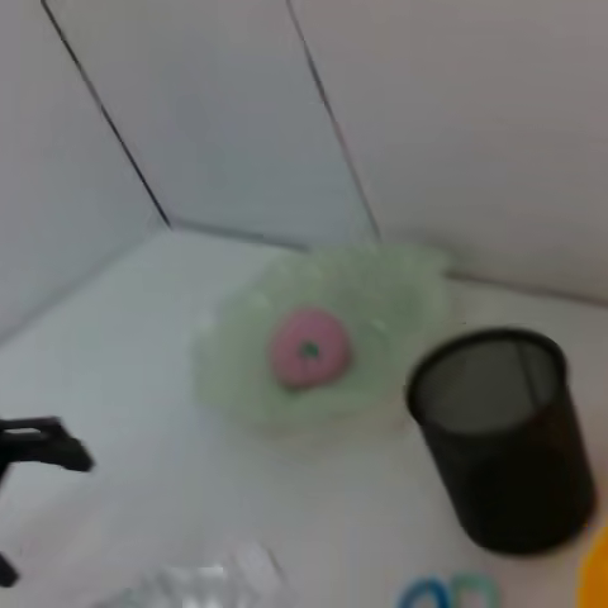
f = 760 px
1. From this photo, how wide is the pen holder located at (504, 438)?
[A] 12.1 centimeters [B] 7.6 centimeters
[B] 7.6 centimeters
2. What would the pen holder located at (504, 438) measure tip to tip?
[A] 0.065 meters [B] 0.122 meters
[B] 0.122 meters
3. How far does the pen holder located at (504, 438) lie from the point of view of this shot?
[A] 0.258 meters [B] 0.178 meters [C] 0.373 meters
[C] 0.373 meters
